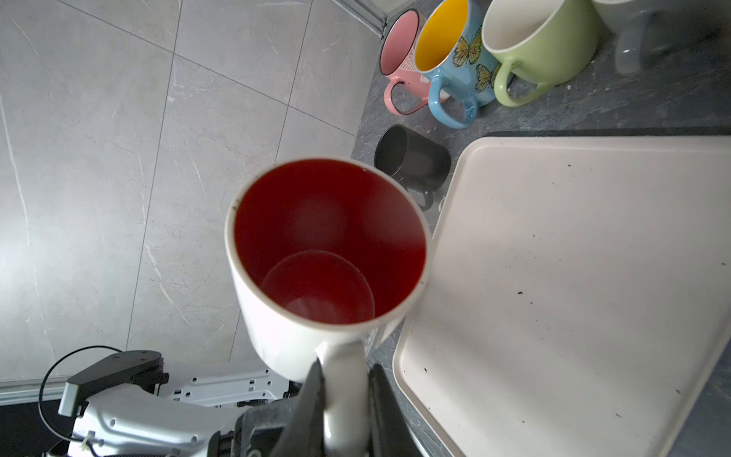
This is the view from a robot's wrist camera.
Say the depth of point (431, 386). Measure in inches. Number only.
14.9

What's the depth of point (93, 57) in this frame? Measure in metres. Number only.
0.489

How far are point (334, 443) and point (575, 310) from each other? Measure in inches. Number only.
11.9

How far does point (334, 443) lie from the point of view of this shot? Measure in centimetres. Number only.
6.0

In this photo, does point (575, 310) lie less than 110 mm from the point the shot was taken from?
no

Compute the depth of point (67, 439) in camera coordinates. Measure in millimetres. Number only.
264

